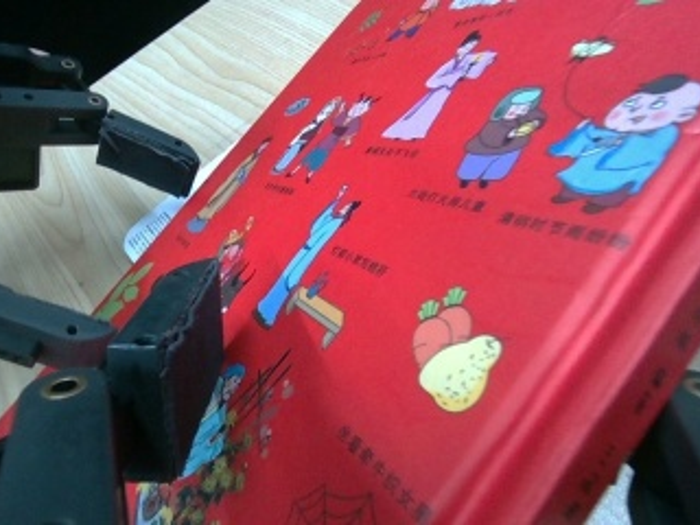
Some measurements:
[INFO] camera depth of point column 208, row 123: 263 mm
[INFO] point column 64, row 287 depth estimate: 220 mm
[INFO] distance point column 672, row 423 to point column 243, row 130: 232 mm
[INFO] farther one between point column 178, row 112 and point column 333, row 340: point column 178, row 112
